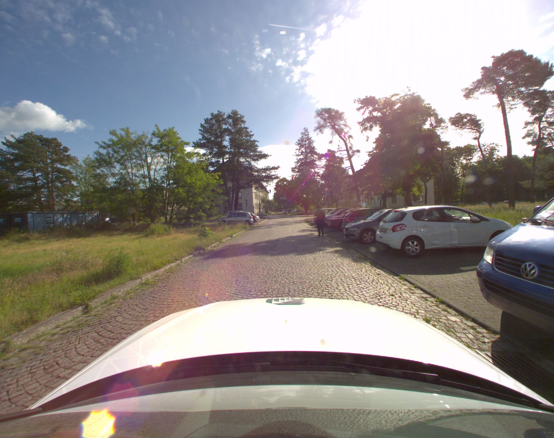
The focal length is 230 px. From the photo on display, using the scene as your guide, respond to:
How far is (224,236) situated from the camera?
13.4 m

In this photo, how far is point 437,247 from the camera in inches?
274

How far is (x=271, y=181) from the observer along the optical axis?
43.4 meters

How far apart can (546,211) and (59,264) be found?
10.9 metres

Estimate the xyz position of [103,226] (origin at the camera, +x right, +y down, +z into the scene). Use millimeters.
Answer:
(-14836, 595, 20407)

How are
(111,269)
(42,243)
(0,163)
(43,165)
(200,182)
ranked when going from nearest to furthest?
(111,269) < (42,243) < (200,182) < (0,163) < (43,165)

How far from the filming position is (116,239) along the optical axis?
1476cm

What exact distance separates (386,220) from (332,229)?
9.03 meters

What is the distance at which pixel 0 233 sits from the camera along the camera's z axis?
16871 mm

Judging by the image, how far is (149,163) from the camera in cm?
2215

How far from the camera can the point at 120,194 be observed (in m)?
23.4

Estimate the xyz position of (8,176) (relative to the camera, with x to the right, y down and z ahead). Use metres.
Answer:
(-46.49, -7.34, 41.34)

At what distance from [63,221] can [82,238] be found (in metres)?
6.32

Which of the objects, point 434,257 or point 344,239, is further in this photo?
point 344,239

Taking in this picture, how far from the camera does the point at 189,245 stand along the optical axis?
985cm

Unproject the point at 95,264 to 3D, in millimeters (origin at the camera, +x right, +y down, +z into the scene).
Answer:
(-4829, 1181, 6415)

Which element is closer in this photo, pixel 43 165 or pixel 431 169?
pixel 431 169

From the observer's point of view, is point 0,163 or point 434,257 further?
point 0,163

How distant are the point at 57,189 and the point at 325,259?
204 ft

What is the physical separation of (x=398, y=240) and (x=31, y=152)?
210 feet

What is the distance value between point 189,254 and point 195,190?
1559 cm

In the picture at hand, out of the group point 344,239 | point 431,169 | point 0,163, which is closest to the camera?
point 344,239

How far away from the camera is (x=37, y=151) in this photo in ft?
157
